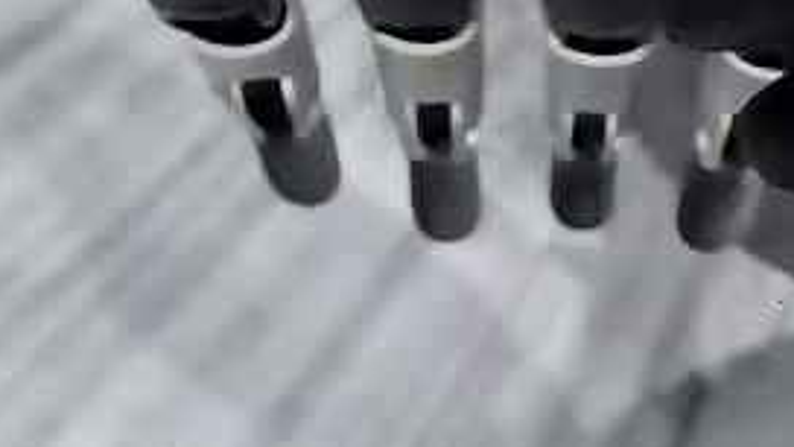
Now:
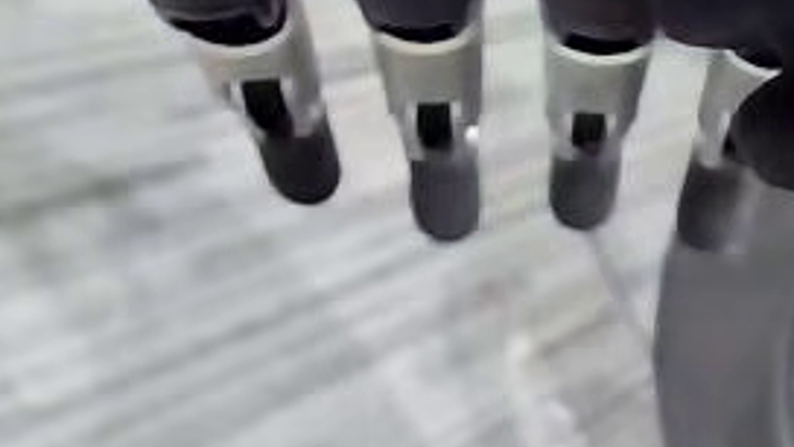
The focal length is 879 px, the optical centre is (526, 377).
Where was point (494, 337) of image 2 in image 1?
hidden
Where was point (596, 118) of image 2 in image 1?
on the gripper
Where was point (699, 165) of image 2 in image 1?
on the gripper
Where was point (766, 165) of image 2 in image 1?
on the gripper
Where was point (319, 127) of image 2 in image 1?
on the gripper
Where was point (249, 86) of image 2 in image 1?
on the gripper
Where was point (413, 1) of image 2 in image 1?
on the gripper
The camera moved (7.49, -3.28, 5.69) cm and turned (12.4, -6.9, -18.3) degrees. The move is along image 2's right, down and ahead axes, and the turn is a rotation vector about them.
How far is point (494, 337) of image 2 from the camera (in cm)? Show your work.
Same point in image 1: hidden, so can't triangulate
Estimated depth ≈ 72.3 cm
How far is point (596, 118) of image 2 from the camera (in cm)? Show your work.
Same point in image 1: it moves with the camera, so can't triangulate
Estimated depth ≈ 15.8 cm
